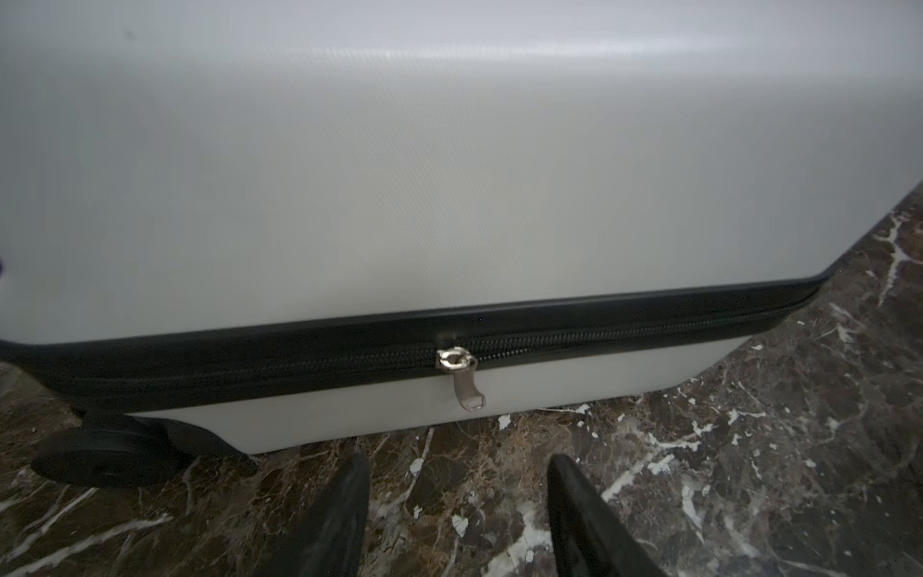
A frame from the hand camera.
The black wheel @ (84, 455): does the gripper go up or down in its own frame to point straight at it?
Down
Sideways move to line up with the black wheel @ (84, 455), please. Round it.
7in to the left
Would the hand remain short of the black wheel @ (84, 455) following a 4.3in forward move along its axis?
Nope
